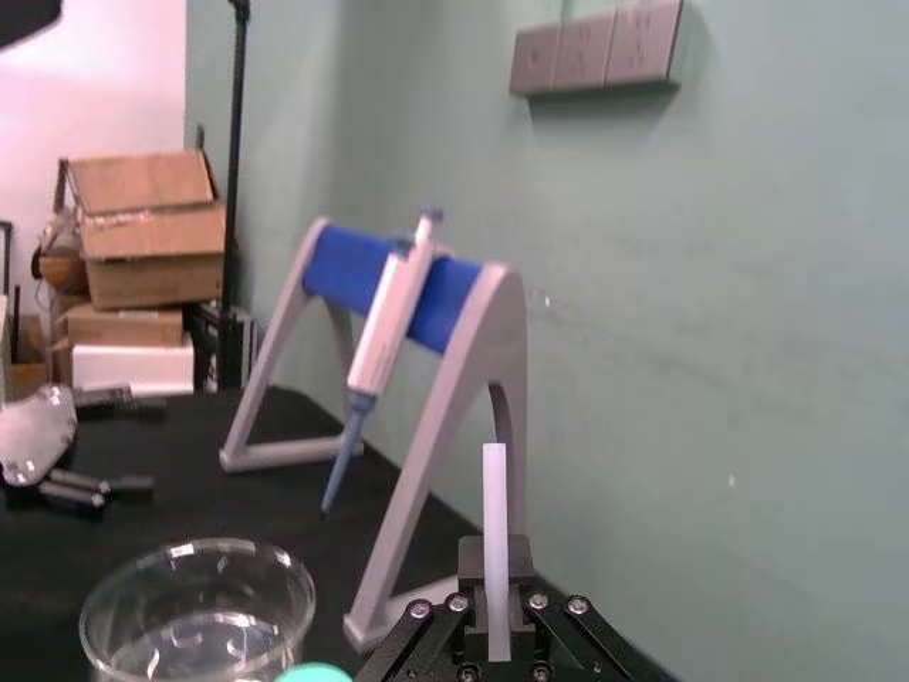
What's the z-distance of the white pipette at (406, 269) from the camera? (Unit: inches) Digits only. 16.2
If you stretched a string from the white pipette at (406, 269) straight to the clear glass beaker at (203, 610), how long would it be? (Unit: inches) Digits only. 9.8
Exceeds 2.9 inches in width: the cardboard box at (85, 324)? Yes.
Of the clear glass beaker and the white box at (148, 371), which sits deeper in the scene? white box
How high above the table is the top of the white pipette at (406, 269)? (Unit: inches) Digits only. 11.0
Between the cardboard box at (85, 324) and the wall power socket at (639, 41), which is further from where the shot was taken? cardboard box
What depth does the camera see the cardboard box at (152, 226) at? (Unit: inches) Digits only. 65.2
